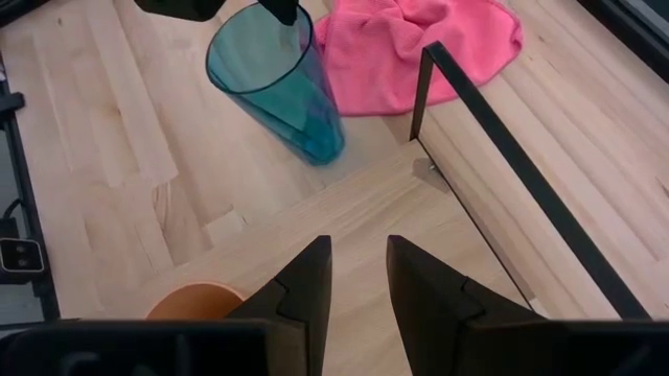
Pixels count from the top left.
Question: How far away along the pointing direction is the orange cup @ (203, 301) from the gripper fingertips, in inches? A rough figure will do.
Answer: 4

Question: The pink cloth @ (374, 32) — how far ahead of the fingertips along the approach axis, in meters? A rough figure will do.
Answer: 0.36

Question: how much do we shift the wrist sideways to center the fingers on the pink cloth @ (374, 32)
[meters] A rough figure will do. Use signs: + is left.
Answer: -0.04

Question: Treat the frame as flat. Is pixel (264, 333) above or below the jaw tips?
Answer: below

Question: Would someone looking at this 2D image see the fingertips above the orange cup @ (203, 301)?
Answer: yes

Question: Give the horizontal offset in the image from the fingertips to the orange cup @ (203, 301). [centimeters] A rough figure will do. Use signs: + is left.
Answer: 10

